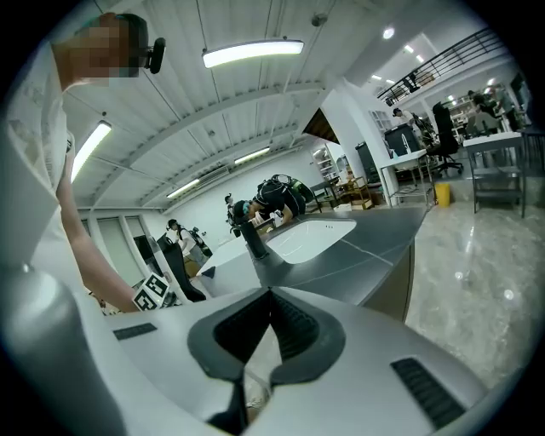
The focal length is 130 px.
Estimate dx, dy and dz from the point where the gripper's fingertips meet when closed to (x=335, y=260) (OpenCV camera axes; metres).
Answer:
(0.151, 0.033, 0.169)

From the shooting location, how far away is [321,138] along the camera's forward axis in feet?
12.87

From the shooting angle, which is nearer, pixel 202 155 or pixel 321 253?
pixel 321 253

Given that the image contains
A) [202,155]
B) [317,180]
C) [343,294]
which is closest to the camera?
[343,294]

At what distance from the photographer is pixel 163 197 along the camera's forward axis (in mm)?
3330

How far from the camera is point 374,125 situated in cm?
158.8

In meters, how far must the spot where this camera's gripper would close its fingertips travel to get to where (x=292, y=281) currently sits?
0.20

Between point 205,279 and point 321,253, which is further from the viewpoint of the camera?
point 205,279

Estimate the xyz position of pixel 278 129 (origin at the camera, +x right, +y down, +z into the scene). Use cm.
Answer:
(17.8, -275.9, 329.4)

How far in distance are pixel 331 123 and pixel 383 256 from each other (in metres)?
3.47

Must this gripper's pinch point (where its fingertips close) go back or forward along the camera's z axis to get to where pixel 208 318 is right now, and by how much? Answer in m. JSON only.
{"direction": "back", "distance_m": 0.051}

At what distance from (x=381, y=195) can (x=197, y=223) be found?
4.83 m

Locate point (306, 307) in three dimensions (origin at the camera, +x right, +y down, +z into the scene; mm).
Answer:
(20, 51, 68)

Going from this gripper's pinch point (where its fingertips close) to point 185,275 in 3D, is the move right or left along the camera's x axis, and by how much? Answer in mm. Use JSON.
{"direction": "left", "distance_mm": 784}

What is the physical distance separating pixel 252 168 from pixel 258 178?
1.259 ft

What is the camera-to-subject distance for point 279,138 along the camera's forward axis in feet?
12.00

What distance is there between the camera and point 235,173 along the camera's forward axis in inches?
149.05

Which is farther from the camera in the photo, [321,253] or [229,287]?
[229,287]

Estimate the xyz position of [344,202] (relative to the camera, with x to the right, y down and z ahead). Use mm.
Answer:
(1703, -496, 2823)

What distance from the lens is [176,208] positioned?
11.939 ft

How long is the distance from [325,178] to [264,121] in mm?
2728

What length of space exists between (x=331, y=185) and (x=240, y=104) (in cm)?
242.1

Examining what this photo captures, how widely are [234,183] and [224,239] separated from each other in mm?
1819

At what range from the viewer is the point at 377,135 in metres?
1.60

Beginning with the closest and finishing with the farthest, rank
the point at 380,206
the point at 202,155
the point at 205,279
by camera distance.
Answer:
the point at 205,279 → the point at 380,206 → the point at 202,155

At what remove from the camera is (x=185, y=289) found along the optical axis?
968mm

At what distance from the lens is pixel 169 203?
3552mm
